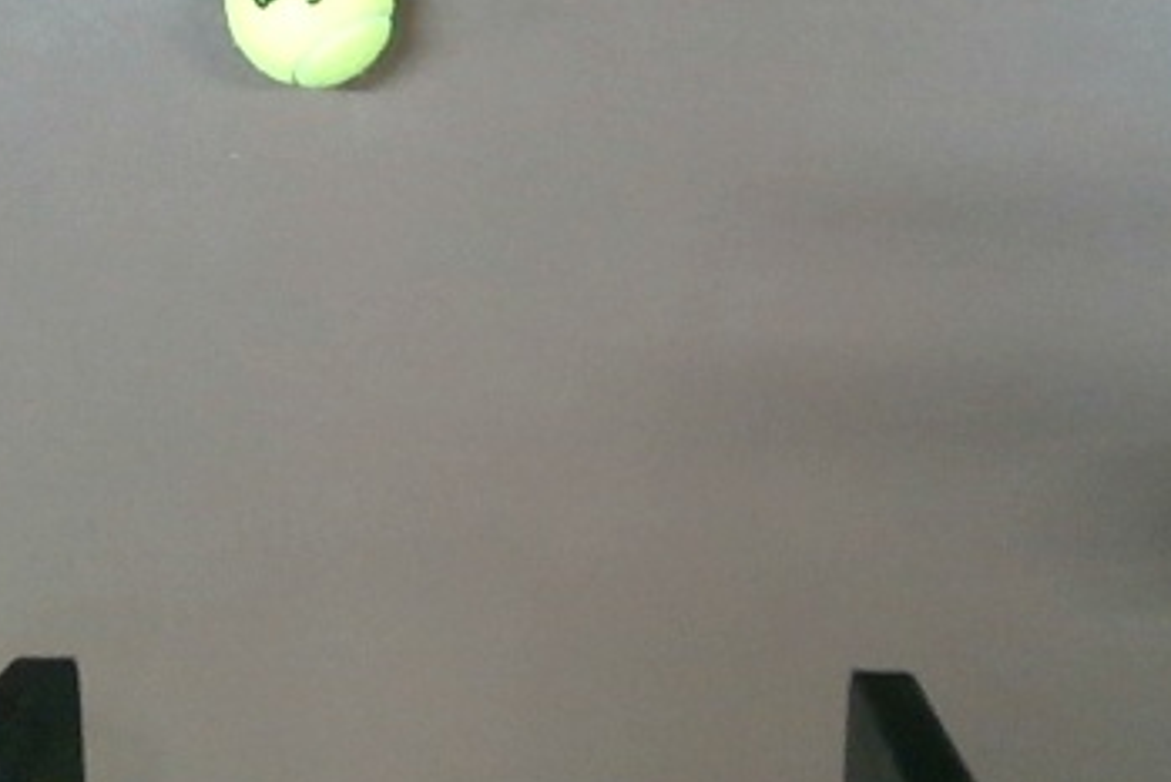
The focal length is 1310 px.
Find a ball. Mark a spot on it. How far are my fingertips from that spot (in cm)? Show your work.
Where the fingertips would meet: at (465, 744), depth ≈ 16.4 cm
Ball: at (310, 1), depth ≈ 52.1 cm
Ahead = object depth − fingertip depth = 52.1 − 16.4 = 35.7 cm
Right of the fingertips ≈ -8.5 cm
Down from the fingertips ≈ -16.3 cm
Total distance = √(ahead² + right² + down²) = √(35.7² + (-8.5)² + (-16.3)²) = 40.2 cm
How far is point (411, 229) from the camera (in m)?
0.595
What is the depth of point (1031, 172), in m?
0.588
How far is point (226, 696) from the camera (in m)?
0.634
